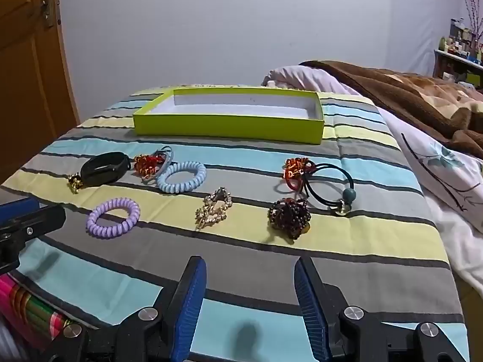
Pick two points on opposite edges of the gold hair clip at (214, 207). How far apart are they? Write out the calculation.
True size ≈ 3.9 cm
Edges: (195, 219), (231, 198)
Size in pixels = sqrt((231 - 195)^2 + (219 - 198)^2) = 42 px
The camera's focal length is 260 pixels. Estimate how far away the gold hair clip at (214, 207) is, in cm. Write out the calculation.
Distance = focal length * true size / size in pixels = 260 * 3.9 / 42 = 24.1 cm
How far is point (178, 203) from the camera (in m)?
0.243
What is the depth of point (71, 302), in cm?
14.7
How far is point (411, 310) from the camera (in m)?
0.144
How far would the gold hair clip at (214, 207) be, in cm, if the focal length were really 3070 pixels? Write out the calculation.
Distance = focal length * true size / size in pixels = 3070 * 3.9 / 42 = 285.1 cm
